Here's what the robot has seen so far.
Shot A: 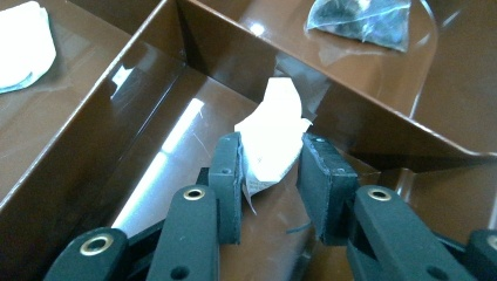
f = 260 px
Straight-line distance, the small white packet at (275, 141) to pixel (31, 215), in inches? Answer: Approximately 3.3 inches.
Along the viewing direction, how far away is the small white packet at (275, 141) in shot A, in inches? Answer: About 3.8 inches.
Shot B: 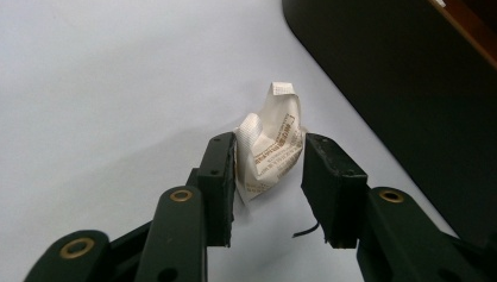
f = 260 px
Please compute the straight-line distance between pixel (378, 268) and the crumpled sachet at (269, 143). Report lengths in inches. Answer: 2.0 inches or so.
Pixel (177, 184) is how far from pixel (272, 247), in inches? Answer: ~2.0 inches
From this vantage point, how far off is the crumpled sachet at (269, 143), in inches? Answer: The crumpled sachet at (269, 143) sits about 3.8 inches away.
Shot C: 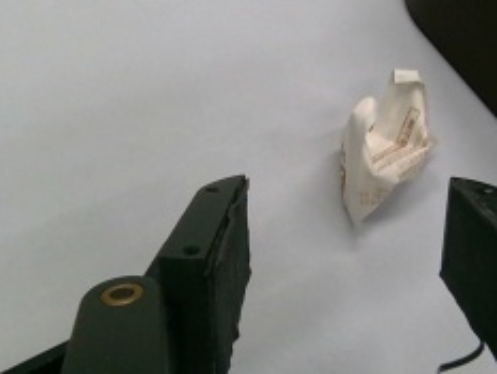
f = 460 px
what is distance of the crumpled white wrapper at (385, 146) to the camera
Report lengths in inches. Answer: I'd estimate 6.0 inches.
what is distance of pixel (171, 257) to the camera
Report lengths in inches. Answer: 2.8 inches or so.
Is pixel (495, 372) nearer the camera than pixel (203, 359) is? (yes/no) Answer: no
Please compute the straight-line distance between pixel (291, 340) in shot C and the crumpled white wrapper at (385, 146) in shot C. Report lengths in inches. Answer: That's roughly 2.8 inches.
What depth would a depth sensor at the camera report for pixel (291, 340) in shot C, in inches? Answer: I'd say 5.6 inches.
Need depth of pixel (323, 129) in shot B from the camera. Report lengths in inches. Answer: 5.3 inches or so.
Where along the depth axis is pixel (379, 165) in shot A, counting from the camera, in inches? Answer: 5.0 inches, roughly.
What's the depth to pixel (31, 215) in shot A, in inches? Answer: Its depth is about 3.1 inches.
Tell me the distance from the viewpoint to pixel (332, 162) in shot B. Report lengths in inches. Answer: About 3.0 inches.
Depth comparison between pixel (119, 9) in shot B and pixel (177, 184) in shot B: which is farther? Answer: Pixel (119, 9) in shot B, it's more distant.
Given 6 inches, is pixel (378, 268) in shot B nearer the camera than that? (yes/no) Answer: yes
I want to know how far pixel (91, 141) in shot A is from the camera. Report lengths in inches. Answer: That's 3.5 inches.
